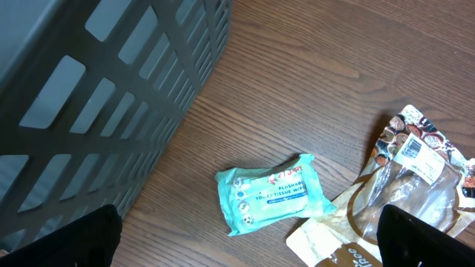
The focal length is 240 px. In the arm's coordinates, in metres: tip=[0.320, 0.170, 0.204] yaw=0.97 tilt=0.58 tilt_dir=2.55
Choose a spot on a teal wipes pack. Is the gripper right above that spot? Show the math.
Teal wipes pack: at (271, 190)
Going straight down, the gripper lands at: (238, 184)
Gap right in the image ≈ 0.038 m
Gap up in the image ≈ -0.007 m
Image right, in the arm's axes = (cos(yaw), sin(yaw)) = (cos(0.97), sin(0.97)) = (0.565, 0.825)
Image up, in the arm's axes = (-sin(yaw), cos(yaw)) = (-0.825, 0.565)
Move = gap right × image right + gap up × image up = 0.038 × (0.565, 0.825) + (-0.007) × (-0.825, 0.565) = (0.027, 0.027) m
Goal = tip + move = (0.320, 0.170) + (0.027, 0.027) = (0.347, 0.197) m
Length of the move = √(0.027² + 0.027²) = 0.038 m
Lined up (within 0.02 m)? 0.038 ≥ 0.02, so no
